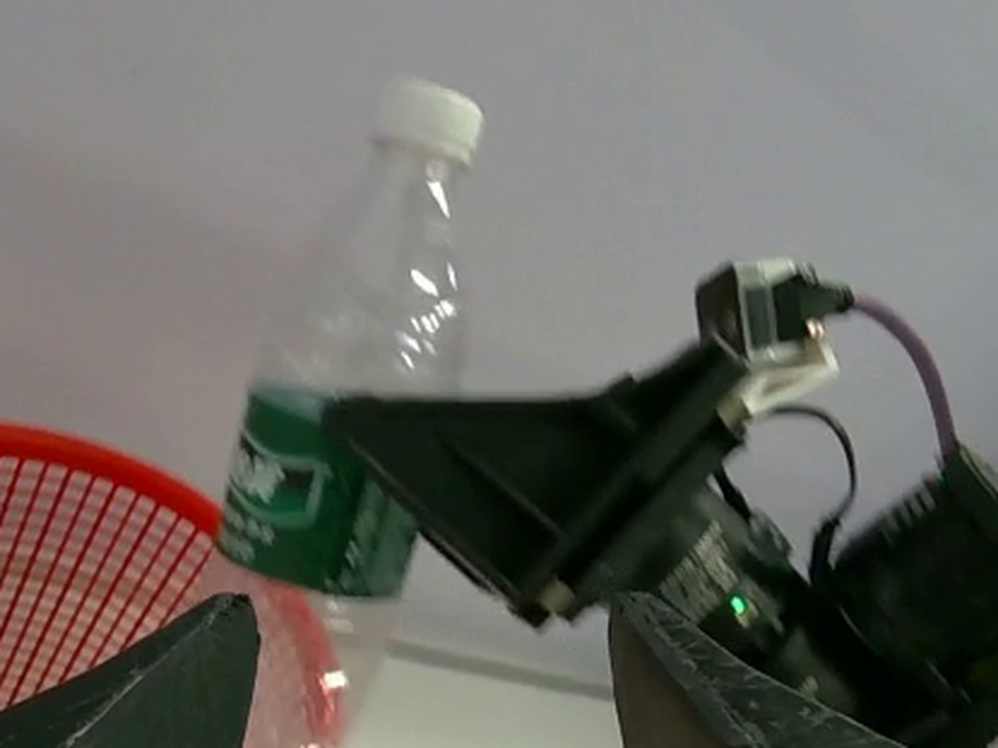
Question: How much further along its pointing direction must the tool tip go to reach the level of the white cap at pixel <429, 119> (mm)? Use a full sentence.
Answer: The forward distance from the fingertips along the gripper's axis to the white cap at pixel <429, 119> is 188 millimeters.

Question: What's the horizontal offset of the white cap at pixel <429, 119> from the tool tip in this view (mm)? Use a full sentence.
Answer: In the left-right direction, the white cap at pixel <429, 119> is displaced from the claw by 5 millimeters to the left.

